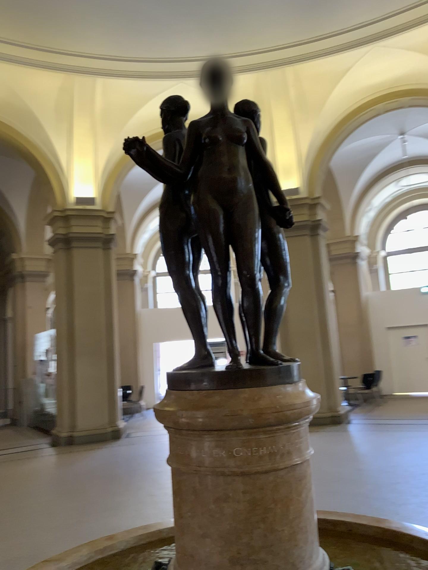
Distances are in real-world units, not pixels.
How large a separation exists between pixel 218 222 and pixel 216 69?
0.49 m

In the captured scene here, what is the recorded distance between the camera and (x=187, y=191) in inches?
62.2

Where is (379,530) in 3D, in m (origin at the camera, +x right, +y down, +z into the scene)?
(0.72, 1.08, 2.08)

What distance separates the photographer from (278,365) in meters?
1.41

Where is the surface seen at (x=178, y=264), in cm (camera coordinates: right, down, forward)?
(-12, -6, 161)

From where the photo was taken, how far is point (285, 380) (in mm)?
1400

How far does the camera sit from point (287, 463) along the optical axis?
136 centimetres

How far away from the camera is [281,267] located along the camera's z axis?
1.71 metres

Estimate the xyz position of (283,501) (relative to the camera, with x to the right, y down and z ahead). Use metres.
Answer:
(0.19, 0.61, 1.33)

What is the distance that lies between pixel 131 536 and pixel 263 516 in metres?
1.16

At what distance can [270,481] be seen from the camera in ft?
4.36

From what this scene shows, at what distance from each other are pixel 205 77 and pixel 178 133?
0.22 meters

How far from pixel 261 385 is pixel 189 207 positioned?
0.64m

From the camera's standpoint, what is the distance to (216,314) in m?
1.48

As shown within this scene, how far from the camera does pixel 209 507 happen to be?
1332 millimetres

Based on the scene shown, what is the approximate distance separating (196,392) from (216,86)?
0.93m

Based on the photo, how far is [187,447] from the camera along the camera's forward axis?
1386 millimetres
